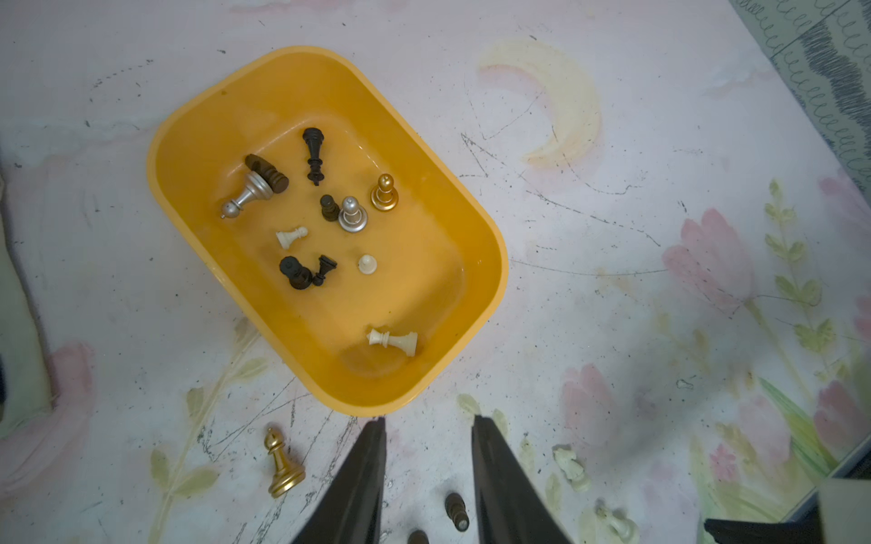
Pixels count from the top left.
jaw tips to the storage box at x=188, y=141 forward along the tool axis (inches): 6.8
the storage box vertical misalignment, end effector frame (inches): up by 2.5
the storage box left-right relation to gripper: left
